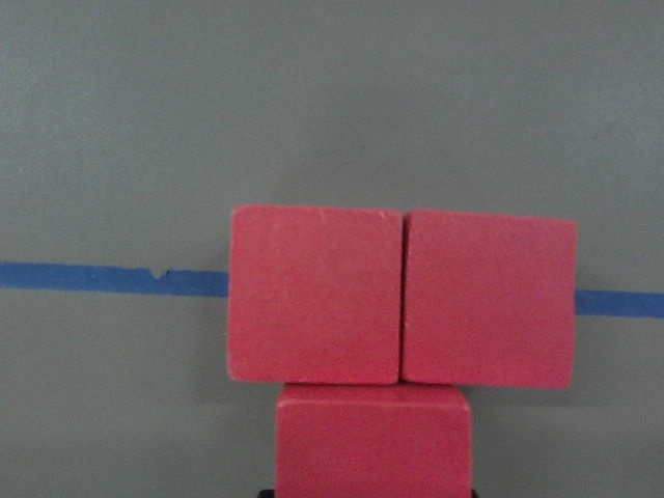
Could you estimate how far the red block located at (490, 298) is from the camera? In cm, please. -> 14.1 centimeters.
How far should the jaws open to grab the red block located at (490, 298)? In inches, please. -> 2.0 inches.
